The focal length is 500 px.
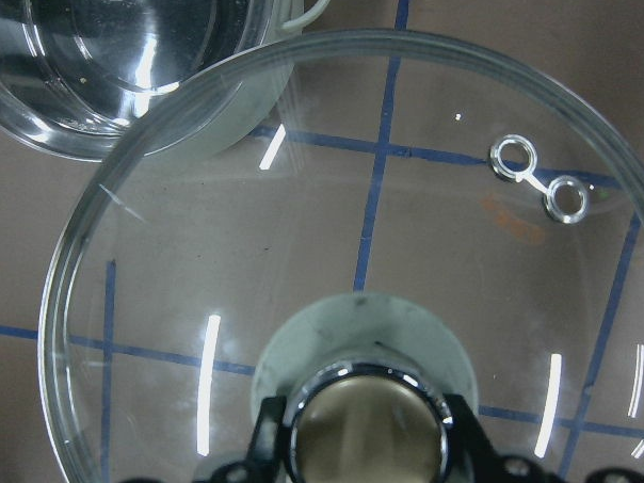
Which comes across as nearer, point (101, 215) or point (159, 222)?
point (101, 215)

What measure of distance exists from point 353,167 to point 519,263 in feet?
0.58

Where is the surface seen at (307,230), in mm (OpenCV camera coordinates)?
(-14, -10, 466)

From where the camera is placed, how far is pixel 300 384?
0.454 feet

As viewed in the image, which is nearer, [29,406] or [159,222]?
[159,222]

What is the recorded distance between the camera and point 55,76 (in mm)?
391

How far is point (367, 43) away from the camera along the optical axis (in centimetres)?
17.6

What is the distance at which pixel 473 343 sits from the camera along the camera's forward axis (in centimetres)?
47.4

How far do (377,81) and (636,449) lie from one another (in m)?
0.43

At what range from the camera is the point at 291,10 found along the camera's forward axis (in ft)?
1.07

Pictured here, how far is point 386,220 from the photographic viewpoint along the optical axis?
458 millimetres

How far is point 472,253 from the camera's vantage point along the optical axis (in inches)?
18.01

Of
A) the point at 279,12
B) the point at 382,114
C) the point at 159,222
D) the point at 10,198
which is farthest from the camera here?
the point at 10,198

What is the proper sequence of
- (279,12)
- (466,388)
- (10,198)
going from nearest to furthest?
1. (466,388)
2. (279,12)
3. (10,198)

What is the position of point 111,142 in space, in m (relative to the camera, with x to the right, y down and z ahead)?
(-0.146, -0.069, 0.346)

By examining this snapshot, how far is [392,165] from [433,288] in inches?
4.78

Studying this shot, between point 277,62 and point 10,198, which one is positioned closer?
point 277,62

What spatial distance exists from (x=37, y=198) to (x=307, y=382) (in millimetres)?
449

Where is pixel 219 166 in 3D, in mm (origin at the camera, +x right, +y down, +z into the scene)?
(-84, -61, 405)

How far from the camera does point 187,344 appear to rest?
0.45 metres

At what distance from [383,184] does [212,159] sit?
154mm

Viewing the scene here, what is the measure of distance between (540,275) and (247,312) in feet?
0.89

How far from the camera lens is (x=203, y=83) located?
0.580 ft
